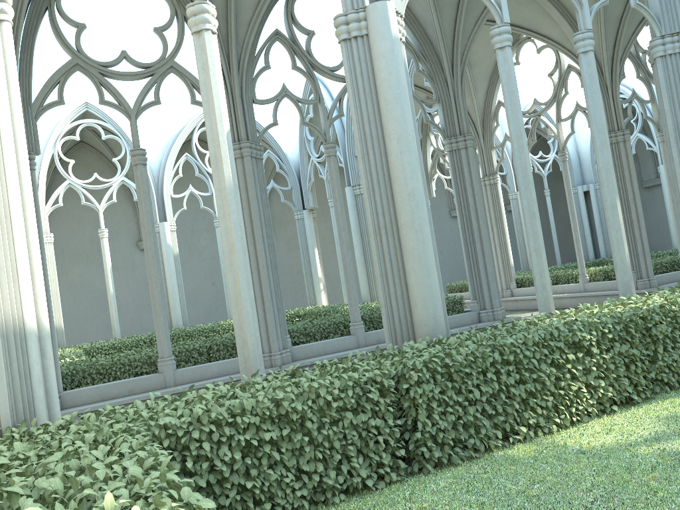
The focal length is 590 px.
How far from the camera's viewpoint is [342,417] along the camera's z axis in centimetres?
406

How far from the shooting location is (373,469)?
13.4ft

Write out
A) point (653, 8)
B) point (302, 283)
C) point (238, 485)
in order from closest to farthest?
point (238, 485) → point (653, 8) → point (302, 283)

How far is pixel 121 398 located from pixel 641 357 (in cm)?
677

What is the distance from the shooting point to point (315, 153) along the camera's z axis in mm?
18137

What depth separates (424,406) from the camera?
429 cm

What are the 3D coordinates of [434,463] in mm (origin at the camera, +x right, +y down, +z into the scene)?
(693, 1528, 4310)

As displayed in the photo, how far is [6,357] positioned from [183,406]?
1263 mm

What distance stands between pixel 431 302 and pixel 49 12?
7.51 meters

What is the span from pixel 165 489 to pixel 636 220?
1363cm

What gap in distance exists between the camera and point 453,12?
11447 millimetres

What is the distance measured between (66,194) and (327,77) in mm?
13248

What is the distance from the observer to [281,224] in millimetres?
23603

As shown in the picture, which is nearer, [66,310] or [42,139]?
[42,139]

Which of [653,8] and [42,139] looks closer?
[653,8]

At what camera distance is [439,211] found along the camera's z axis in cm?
2696

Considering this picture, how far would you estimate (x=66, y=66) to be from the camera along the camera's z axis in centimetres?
891

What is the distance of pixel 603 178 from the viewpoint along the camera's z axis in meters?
6.95

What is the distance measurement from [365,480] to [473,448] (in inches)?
38.1

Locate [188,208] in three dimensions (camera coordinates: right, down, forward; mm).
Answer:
(-5687, -1755, 22071)

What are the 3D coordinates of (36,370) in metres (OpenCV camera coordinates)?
(-2.13, 0.81, 4.12)

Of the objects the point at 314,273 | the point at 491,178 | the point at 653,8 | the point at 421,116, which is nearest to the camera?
the point at 653,8

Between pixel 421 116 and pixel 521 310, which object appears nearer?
pixel 421 116
